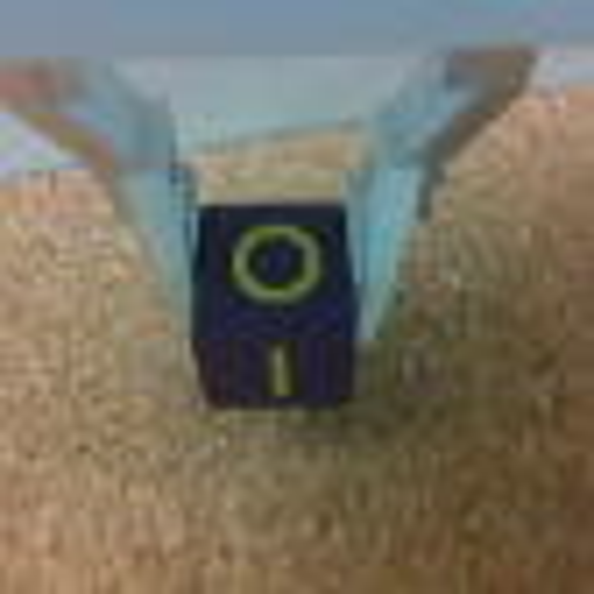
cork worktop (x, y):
[109, 463]
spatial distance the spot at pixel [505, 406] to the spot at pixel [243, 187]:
12 centimetres
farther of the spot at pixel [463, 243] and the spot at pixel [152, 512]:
the spot at pixel [463, 243]
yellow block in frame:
nope
